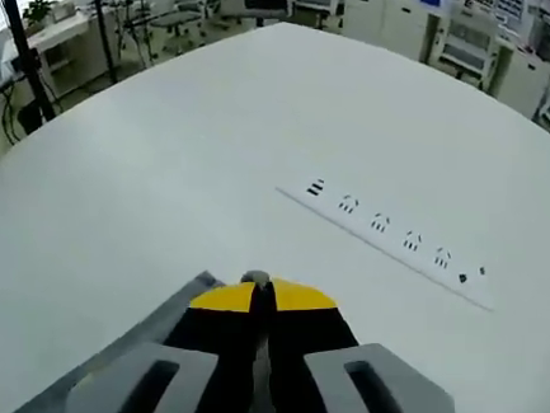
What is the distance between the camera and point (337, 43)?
658 millimetres

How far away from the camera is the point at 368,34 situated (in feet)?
6.411

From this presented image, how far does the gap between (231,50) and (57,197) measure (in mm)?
538

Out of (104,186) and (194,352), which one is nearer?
(194,352)

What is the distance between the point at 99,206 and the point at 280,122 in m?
0.284

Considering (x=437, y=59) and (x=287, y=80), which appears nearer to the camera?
(x=287, y=80)

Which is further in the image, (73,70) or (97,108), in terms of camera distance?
(73,70)

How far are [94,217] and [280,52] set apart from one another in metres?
0.556

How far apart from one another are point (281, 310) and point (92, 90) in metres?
2.860

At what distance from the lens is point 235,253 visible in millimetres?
261

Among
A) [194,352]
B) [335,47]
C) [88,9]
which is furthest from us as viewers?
[88,9]

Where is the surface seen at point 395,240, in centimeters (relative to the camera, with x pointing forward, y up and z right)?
(27.4, -4.1, 13.2)

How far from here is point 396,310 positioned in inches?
8.92

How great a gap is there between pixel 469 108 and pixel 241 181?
0.547 metres

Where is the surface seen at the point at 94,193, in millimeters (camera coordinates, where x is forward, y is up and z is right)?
(293, 8, -232)

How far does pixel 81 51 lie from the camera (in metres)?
1.933

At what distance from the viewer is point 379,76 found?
52.4 centimetres

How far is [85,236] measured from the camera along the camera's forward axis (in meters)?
0.254

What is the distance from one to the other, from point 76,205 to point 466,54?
251.1cm

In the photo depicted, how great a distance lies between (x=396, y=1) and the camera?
63.37 inches

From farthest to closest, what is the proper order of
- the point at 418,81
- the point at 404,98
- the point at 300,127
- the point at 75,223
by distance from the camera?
the point at 418,81
the point at 404,98
the point at 300,127
the point at 75,223

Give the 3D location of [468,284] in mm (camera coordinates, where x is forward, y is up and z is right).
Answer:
(237, -96, 216)

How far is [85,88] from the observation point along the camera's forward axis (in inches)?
81.18
